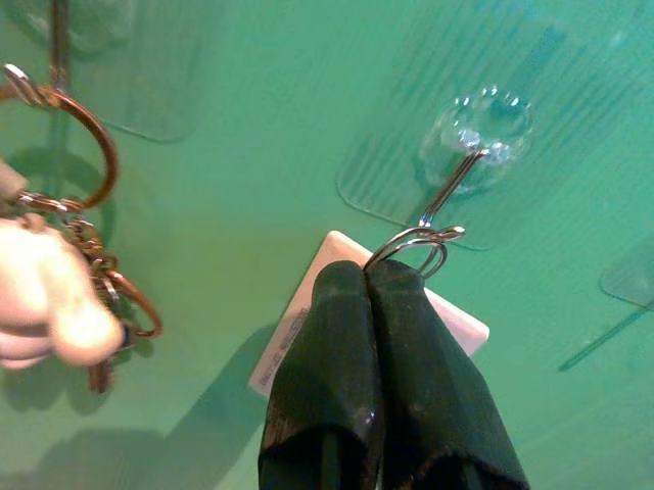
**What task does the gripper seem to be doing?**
Taking a ringed item off a hook, or hanging it up

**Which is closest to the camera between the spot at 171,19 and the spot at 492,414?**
spot at 492,414

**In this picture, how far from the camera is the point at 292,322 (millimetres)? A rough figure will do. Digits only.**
141

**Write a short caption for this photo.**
Dark gripper at a metal ring on a wall hook

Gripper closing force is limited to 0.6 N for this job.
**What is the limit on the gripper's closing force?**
0.6 N

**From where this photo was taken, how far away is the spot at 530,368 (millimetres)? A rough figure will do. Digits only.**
169

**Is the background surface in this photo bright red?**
No, it's green.

